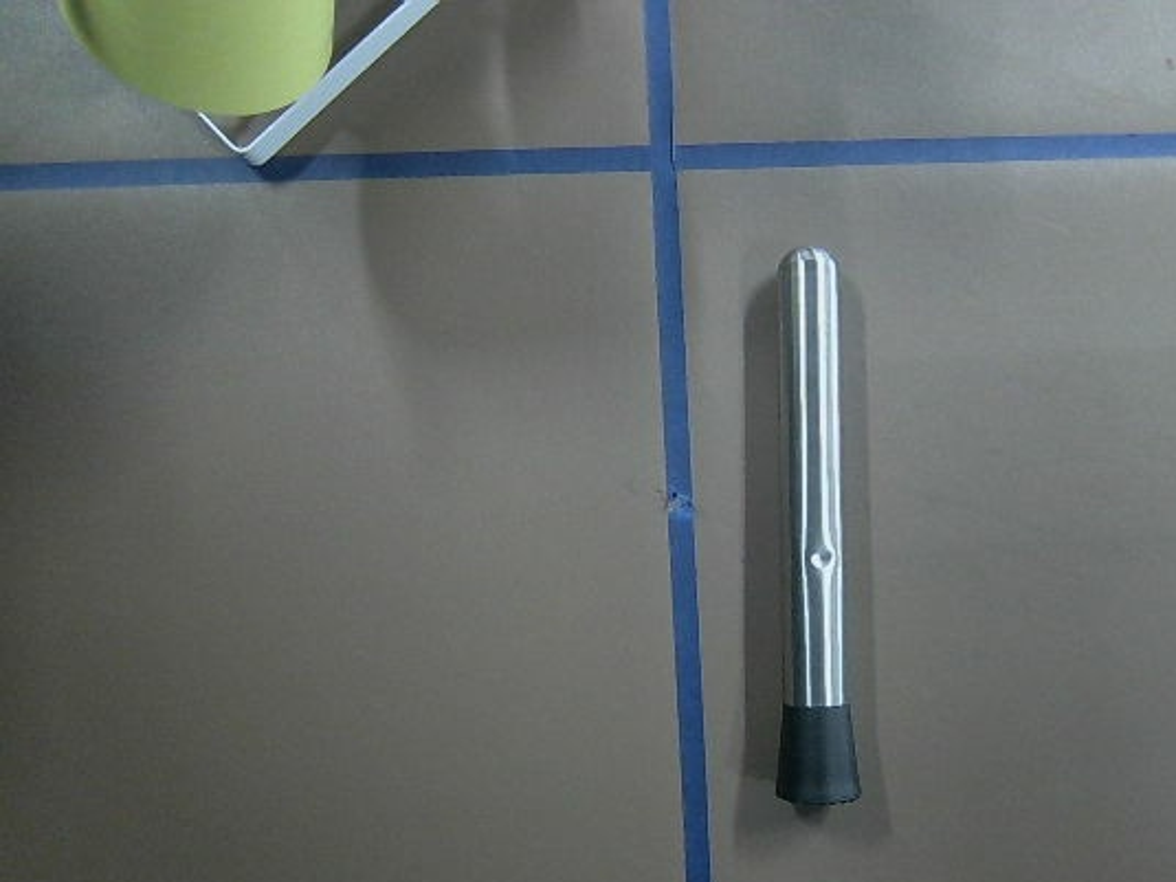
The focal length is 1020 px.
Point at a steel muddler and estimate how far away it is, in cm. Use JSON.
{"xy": [814, 531], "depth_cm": 38.0}
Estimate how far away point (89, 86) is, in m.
0.381
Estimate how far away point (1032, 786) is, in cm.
40.4
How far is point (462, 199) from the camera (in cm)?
39.1
